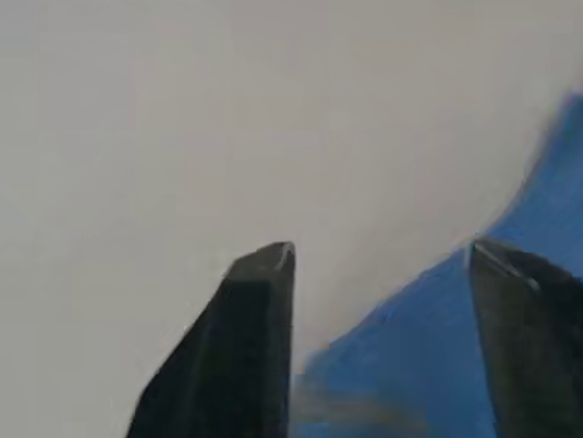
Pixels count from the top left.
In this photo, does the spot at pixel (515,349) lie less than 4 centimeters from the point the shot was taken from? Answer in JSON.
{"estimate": false}

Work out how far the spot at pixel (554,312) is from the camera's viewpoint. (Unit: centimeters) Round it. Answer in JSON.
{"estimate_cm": 7}

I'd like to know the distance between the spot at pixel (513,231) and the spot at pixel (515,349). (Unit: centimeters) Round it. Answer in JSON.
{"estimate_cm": 13}

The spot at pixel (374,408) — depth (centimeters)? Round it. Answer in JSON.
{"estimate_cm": 15}

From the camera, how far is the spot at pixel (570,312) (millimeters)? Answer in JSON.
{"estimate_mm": 69}

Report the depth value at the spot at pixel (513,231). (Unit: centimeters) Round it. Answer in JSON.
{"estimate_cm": 20}

